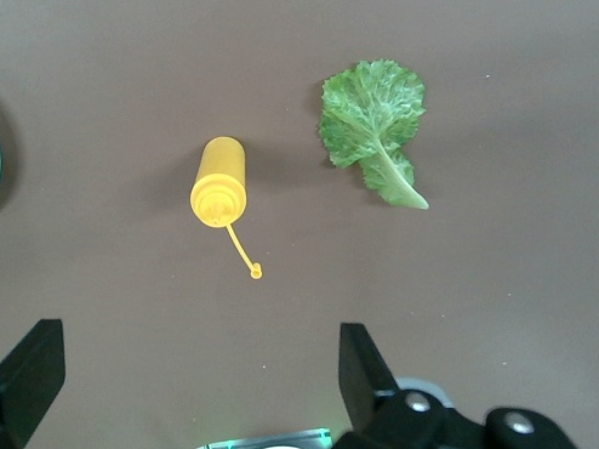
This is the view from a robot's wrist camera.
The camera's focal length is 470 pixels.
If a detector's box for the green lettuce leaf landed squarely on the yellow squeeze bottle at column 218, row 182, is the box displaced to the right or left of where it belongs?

left

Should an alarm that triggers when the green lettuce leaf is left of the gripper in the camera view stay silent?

yes

